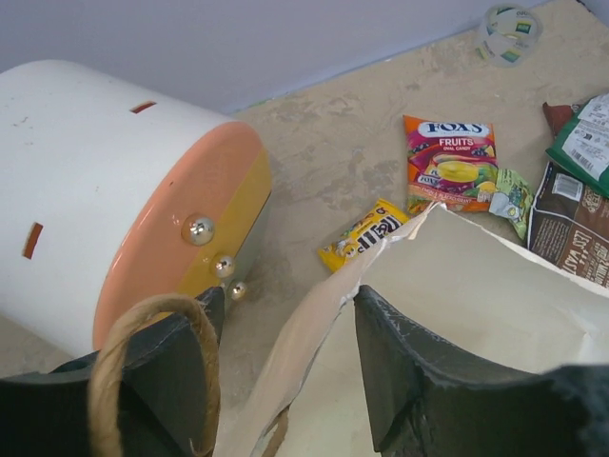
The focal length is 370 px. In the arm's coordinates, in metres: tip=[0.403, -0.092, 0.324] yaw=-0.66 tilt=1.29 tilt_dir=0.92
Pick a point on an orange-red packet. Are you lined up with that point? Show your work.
Orange-red packet: at (451, 166)
Where the gripper would land if lowered vertically: (299, 372)
Gap right in the picture ≈ 0.203 m
Gap up in the picture ≈ 0.256 m
Picture right, in the arm's axes = (cos(yaw), sin(yaw)) = (cos(-0.66), sin(-0.66)) = (0.790, -0.613)
Picture up, in the arm's axes = (-sin(yaw), cos(yaw)) = (0.613, 0.790)
Move = gap right × picture right + gap up × picture up = 0.203 × (0.790, -0.613) + 0.256 × (0.613, 0.790) = (0.317, 0.078) m
Goal = tip + move = (0.403, -0.092) + (0.317, 0.078) = (0.720, -0.014) m
Distance to move = √(0.317² + 0.078²) = 0.326 m
Lined up (within 0.02 m)? 0.326 ≥ 0.02, so no
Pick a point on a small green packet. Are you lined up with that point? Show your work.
Small green packet: at (512, 197)
Where the gripper would land if lowered vertically: (299, 372)
Gap right in the picture ≈ 0.273 m
Gap up in the picture ≈ 0.207 m
Picture right, in the arm's axes = (cos(yaw), sin(yaw)) = (cos(-0.66), sin(-0.66)) = (0.790, -0.613)
Picture up, in the arm's axes = (-sin(yaw), cos(yaw)) = (0.613, 0.790)
Move = gap right × picture right + gap up × picture up = 0.273 × (0.790, -0.613) + 0.207 × (0.613, 0.790) = (0.343, -0.004) m
Goal = tip + move = (0.403, -0.092) + (0.343, -0.004) = (0.746, -0.096) m
Distance to move = √(0.343² + (-0.004)²) = 0.343 m
Lined up (within 0.02 m)? 0.343 ≥ 0.02, so no
